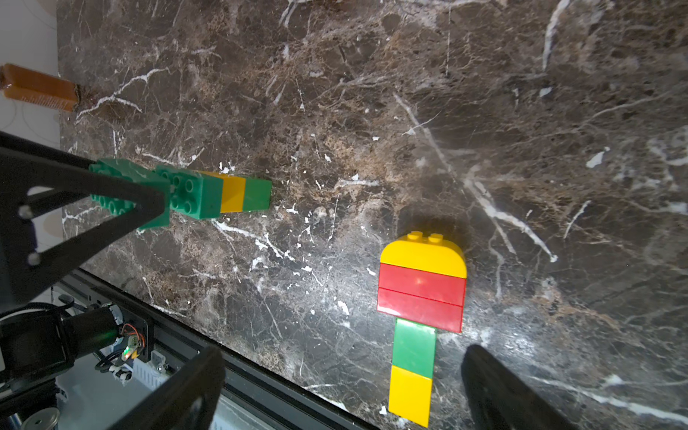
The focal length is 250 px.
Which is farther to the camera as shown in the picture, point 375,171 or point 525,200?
point 375,171

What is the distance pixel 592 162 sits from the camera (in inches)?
6.67

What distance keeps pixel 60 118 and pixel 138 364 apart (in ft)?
1.61

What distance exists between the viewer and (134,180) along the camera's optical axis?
162 millimetres

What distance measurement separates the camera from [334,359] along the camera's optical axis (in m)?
0.27

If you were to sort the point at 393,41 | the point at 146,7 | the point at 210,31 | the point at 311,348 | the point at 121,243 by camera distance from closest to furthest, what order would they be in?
the point at 393,41 → the point at 311,348 → the point at 210,31 → the point at 146,7 → the point at 121,243

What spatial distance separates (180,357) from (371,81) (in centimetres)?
44.6

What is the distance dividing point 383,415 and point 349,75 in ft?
1.01

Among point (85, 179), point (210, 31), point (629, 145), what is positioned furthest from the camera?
point (210, 31)

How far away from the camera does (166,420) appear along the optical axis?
0.07m

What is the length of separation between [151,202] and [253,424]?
29.7cm

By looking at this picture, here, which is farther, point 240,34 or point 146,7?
point 146,7

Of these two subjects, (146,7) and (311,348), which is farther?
(146,7)

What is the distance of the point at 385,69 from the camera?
0.23 m

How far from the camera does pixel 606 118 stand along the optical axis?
0.17 m

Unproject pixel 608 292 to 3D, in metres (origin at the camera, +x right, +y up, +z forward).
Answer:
(0.178, -0.049, 0.170)

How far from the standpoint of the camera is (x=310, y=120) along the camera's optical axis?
26.1 cm

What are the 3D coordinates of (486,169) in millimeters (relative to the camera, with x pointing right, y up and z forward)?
(111, 33, 196)

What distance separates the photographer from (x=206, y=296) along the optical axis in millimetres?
347

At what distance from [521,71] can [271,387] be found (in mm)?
383

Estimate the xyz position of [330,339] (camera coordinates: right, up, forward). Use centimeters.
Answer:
(-1.5, -12.4, 26.6)

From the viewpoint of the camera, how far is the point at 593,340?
17.4 cm

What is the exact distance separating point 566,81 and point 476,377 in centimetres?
19.5
